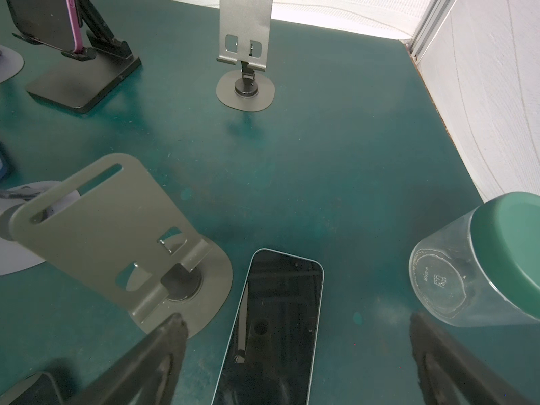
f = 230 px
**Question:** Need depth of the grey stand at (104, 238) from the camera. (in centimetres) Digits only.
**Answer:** 12.3

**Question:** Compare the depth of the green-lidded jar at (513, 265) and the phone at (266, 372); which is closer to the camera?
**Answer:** green-lidded jar

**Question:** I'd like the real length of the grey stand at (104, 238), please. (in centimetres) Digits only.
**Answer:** 14.2

